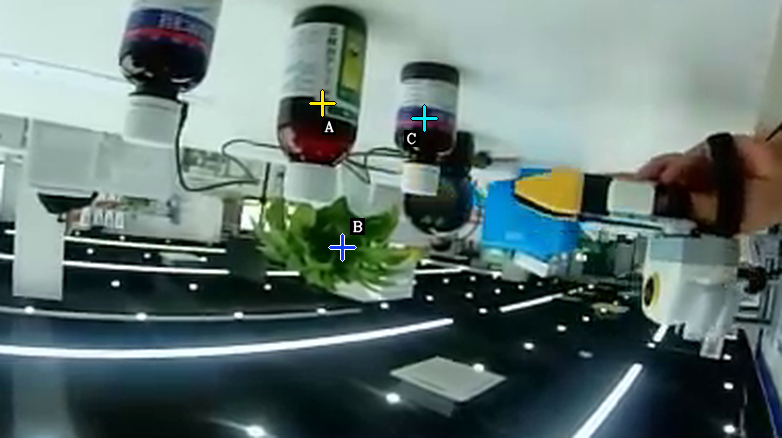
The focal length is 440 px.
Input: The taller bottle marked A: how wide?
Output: 4.5 cm
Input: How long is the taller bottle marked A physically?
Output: 11.6 cm
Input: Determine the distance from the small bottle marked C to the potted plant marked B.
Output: 68.9 cm
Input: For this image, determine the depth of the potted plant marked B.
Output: 97.2 cm
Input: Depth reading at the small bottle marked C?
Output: 31.2 cm
